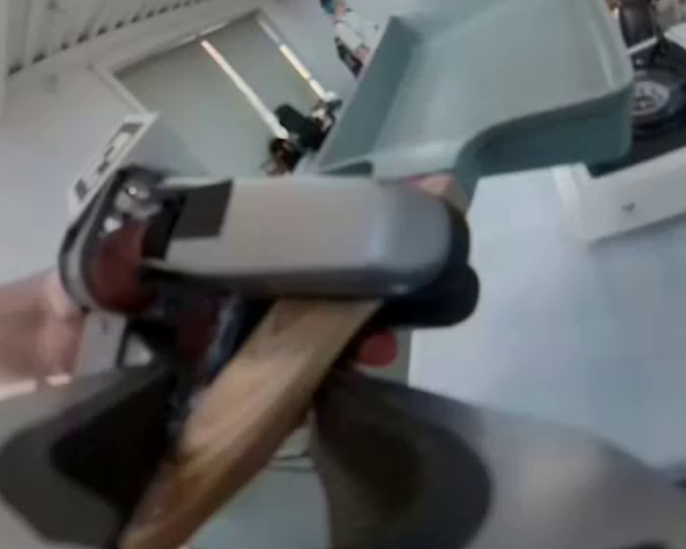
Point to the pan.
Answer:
(493, 62)

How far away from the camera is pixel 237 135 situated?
332.6 cm

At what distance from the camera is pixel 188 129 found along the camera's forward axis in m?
2.725

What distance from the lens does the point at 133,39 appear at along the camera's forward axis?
2.027m

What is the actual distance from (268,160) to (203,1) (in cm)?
244.4

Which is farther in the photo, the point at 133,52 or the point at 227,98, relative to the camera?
the point at 227,98

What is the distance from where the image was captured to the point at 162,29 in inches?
89.92

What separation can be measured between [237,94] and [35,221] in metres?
3.035

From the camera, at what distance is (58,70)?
1.396 metres

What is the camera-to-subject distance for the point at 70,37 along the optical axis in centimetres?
137.4

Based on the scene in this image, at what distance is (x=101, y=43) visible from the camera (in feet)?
5.596

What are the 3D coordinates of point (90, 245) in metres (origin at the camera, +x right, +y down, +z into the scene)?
(-0.090, -0.008, 0.086)

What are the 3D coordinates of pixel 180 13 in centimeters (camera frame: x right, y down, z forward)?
(-172.3, -312.7, 248.4)

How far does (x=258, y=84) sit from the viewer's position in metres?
3.785

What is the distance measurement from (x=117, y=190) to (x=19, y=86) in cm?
280.5

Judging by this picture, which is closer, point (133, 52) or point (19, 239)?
point (19, 239)

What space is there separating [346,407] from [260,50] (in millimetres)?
5377
